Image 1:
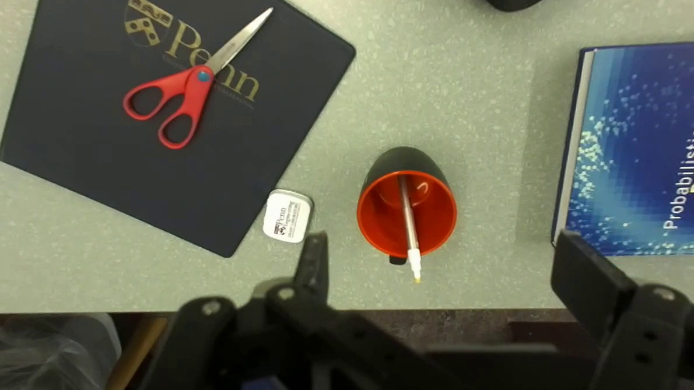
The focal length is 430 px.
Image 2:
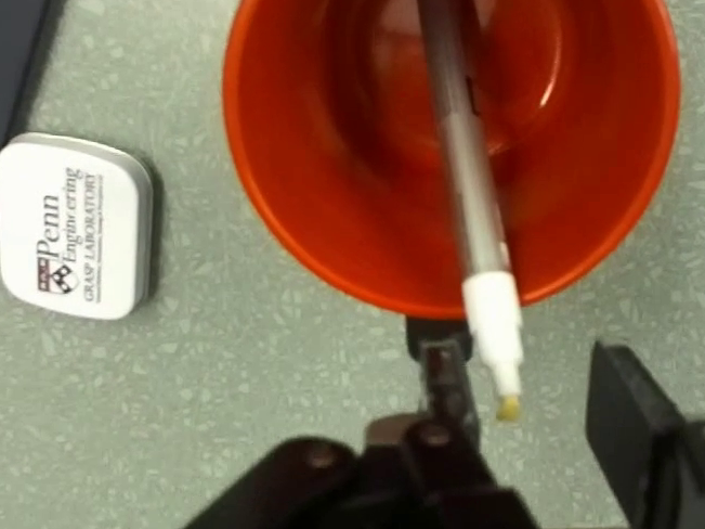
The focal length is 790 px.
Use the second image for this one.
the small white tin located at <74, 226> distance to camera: 10.3 inches.
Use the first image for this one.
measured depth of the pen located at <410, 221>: 15.9 inches.
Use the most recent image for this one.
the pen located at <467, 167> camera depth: 6.8 inches.
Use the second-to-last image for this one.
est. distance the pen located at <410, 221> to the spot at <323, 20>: 8.0 inches.
